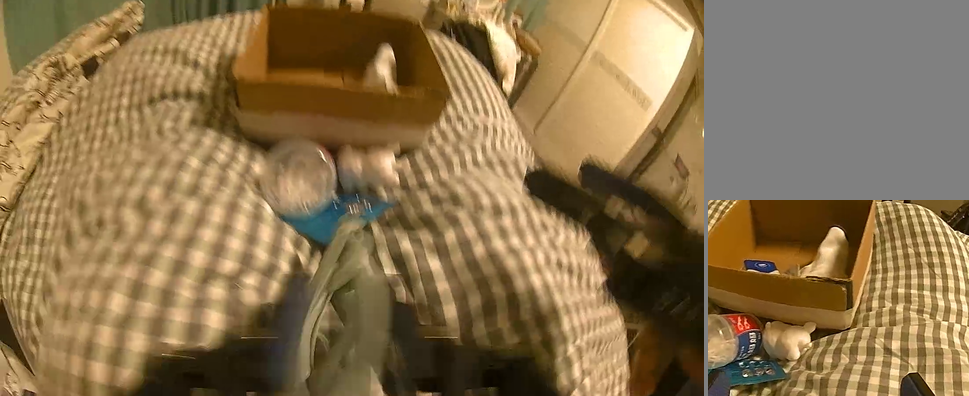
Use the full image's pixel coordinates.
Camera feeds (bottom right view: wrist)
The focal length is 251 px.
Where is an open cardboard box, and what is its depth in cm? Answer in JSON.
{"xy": [775, 289], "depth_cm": 27.8}
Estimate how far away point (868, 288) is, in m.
0.374
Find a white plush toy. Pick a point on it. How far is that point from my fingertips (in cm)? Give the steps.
Where the fingertips would meet: pixel (817, 374), depth: about 12.9 cm
White plush toy: pixel (787, 339), depth: about 29.4 cm
Forward = object depth - fingertip depth = 29.4 - 12.9 = 16.5 cm
Right of the fingertips: about -3.4 cm
Down from the fingertips: about 0.5 cm
Total distance = sqrt(forward^2 + right^2 + down^2) = sqrt(16.5^2 + (-3.4)^2 + 0.5^2) = 16.9 cm
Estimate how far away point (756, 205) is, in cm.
41.2
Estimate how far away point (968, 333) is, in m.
0.264
